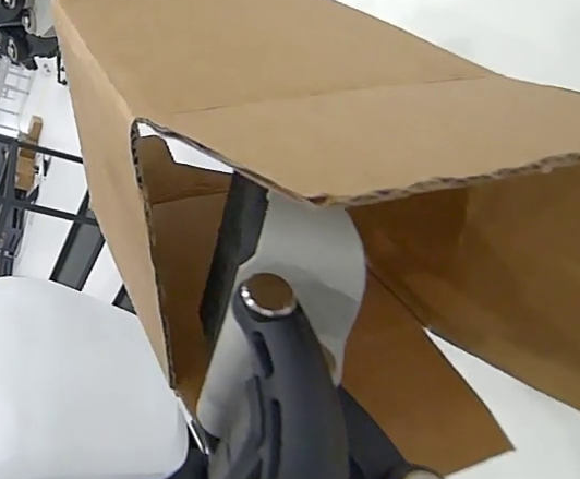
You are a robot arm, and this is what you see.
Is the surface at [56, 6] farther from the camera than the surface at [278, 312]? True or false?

true

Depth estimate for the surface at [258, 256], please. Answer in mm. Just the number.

91

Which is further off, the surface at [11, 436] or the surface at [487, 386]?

surface at [11, 436]

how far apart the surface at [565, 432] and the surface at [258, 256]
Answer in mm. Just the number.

205

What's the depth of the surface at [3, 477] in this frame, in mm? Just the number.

333

